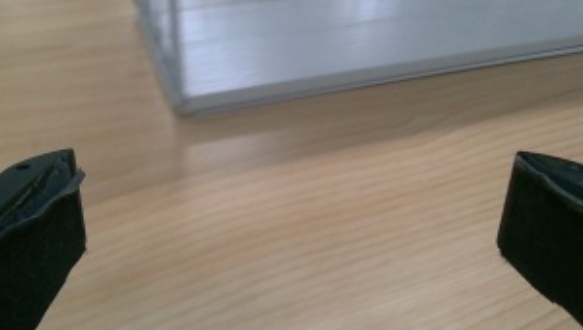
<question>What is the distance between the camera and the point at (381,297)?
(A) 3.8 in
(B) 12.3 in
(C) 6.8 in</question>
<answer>C</answer>
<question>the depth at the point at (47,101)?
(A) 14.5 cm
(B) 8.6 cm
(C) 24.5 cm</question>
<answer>C</answer>
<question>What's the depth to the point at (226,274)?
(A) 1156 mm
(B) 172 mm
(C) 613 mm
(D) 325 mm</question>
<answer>B</answer>
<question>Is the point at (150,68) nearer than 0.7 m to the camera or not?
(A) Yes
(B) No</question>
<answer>A</answer>
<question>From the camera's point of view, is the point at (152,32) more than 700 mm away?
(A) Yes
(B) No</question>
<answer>B</answer>
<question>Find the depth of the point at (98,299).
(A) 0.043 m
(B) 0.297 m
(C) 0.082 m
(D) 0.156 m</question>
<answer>D</answer>
